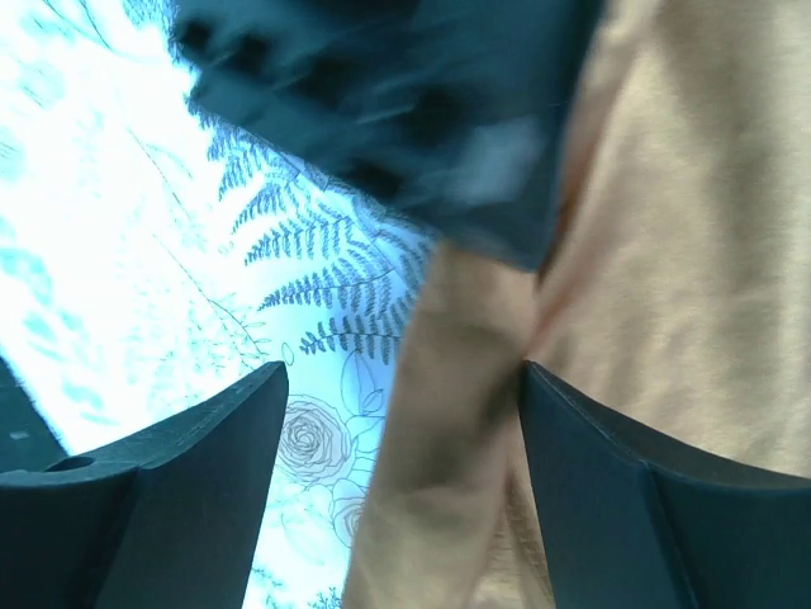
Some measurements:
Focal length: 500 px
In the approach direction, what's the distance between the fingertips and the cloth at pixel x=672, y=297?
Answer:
Moving straight along its axis, the tool tip reaches the level of the cloth at pixel x=672, y=297 after 20 millimetres.
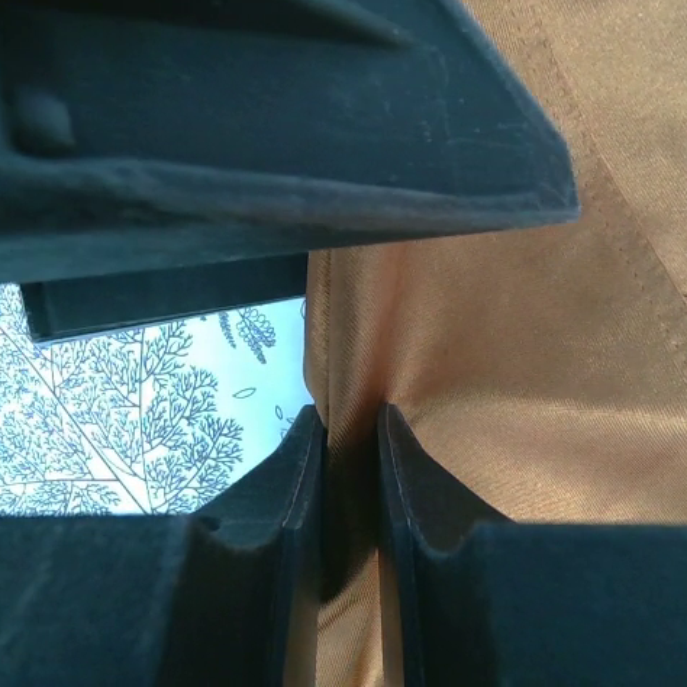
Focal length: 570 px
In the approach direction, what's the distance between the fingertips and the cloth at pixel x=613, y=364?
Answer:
Moving straight along its axis, the tool tip reaches the level of the cloth at pixel x=613, y=364 after 6 millimetres.
